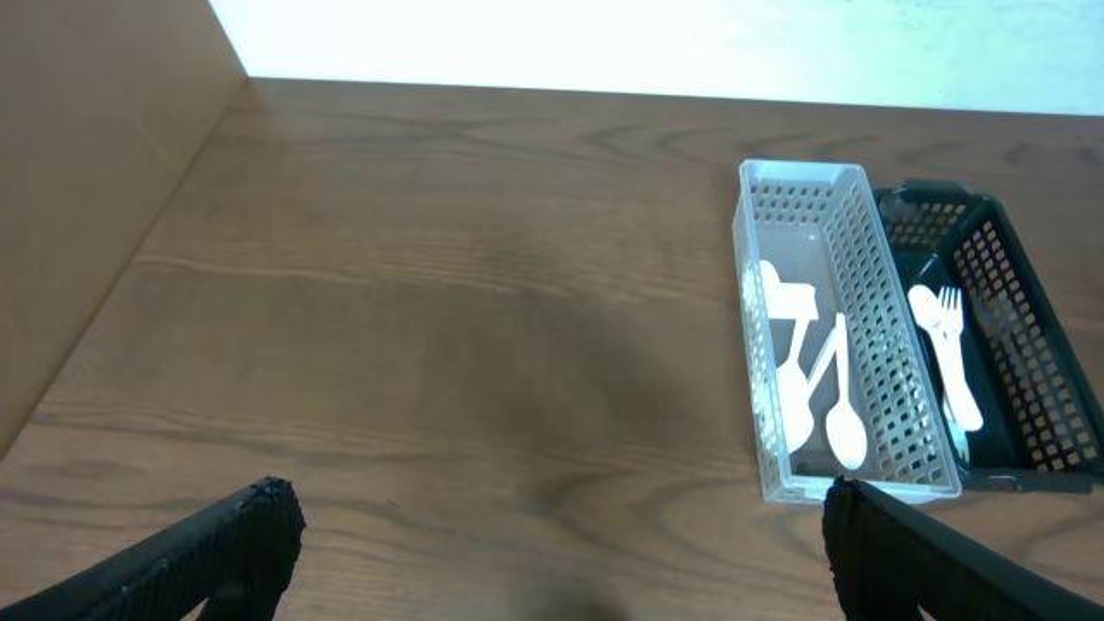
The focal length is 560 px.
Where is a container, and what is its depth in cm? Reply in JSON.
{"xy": [806, 225], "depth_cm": 63.3}
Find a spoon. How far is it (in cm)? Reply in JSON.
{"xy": [846, 428], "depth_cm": 50.6}
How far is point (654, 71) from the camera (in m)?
0.749
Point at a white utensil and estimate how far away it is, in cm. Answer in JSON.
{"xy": [934, 318], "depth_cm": 56.5}
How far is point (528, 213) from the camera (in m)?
0.668
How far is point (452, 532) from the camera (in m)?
0.477
